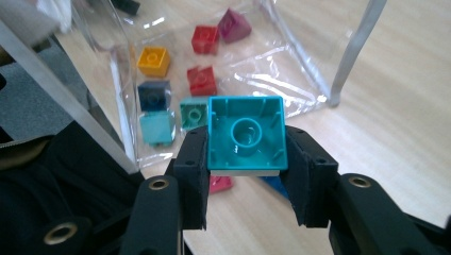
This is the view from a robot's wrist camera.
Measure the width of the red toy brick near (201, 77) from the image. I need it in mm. Approximately 31 mm.
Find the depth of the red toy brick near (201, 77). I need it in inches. Approximately 10.9 in.
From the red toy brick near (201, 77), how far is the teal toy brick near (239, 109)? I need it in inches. Approximately 7.4 in.
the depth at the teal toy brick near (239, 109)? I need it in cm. Approximately 10.1 cm.
